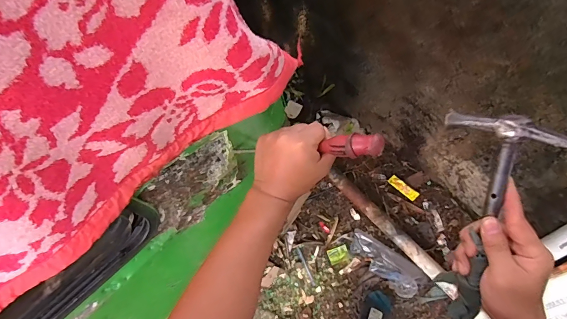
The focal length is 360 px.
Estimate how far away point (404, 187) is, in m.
1.434
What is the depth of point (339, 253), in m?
1.417
